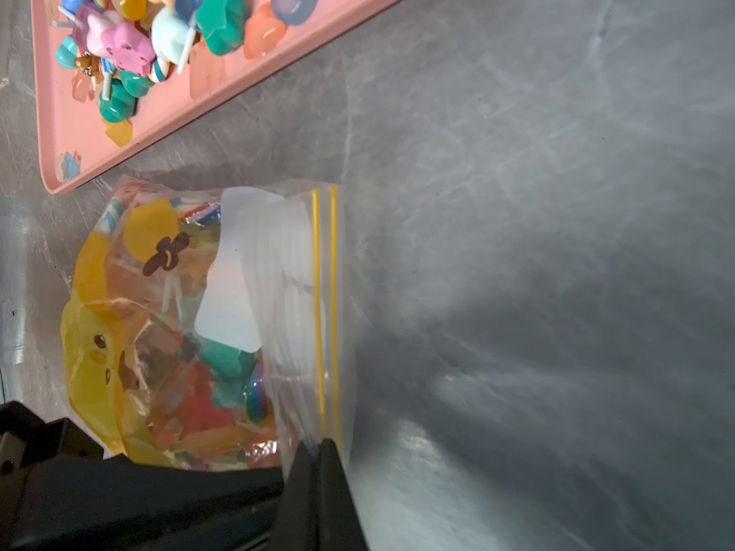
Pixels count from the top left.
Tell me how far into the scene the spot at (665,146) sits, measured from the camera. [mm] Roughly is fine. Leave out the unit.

85

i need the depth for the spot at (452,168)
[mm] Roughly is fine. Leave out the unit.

106

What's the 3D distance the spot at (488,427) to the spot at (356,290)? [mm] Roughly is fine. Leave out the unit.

57

